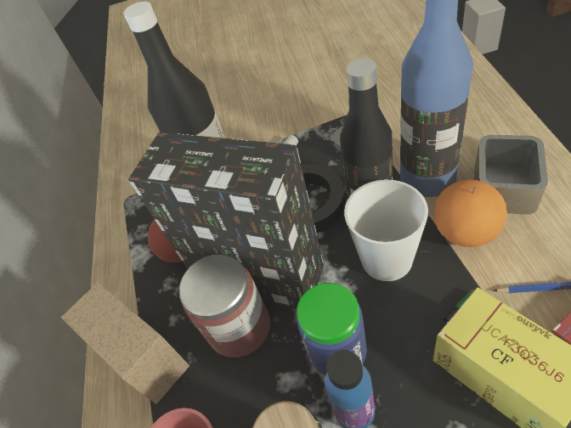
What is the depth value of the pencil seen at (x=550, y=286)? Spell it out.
Fifty-three centimetres
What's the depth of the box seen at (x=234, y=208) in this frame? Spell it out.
Forty-four centimetres
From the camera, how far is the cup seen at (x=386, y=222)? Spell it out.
Fifty-nine centimetres
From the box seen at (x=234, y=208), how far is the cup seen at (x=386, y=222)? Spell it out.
Twenty-three centimetres
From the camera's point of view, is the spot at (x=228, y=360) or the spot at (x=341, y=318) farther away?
The spot at (x=228, y=360)
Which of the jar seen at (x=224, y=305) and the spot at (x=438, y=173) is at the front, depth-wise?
The jar seen at (x=224, y=305)
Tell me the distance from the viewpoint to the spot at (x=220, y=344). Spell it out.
Fifty-two centimetres
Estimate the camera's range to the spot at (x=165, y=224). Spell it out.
Fifty-one centimetres
